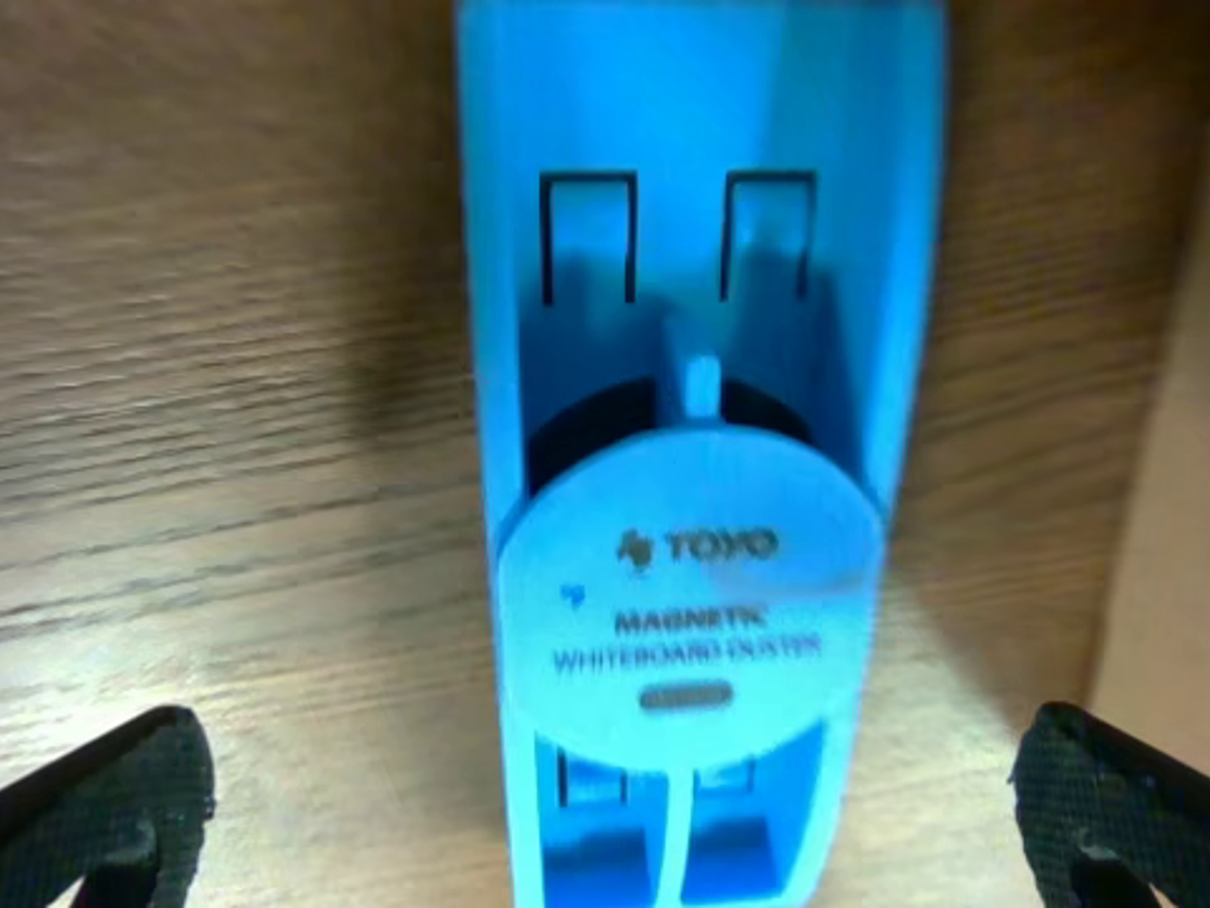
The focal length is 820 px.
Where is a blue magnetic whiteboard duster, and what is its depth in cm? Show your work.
Pixel: (702, 134)
Edge pixels: (482, 454), (901, 454)
Size in the image = 901 - 482 = 419 px
Physical size ≈ 5.1 cm
Depth = focal length × physical size / size in the image = 820 × 5.1 / 419 = 10.0 cm
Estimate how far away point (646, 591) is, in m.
0.103
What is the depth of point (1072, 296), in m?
0.122
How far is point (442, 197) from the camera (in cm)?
10.4
